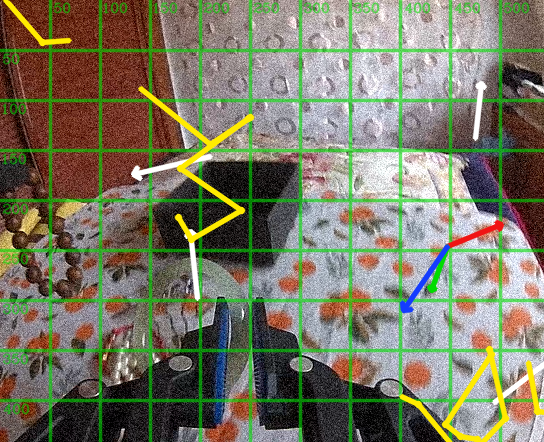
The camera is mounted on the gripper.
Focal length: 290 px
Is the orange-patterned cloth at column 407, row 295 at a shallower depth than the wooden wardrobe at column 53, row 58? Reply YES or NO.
YES.
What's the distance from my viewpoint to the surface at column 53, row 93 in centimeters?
72.5 cm.
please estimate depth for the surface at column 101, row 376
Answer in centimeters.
17.5 cm.
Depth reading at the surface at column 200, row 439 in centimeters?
13.9 cm.
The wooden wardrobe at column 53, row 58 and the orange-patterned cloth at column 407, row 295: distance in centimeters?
116.7 cm.
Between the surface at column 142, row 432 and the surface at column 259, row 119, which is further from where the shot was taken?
The surface at column 259, row 119.
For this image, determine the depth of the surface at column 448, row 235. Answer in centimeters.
28.7 cm.
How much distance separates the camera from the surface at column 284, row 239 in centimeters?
30.0 cm.
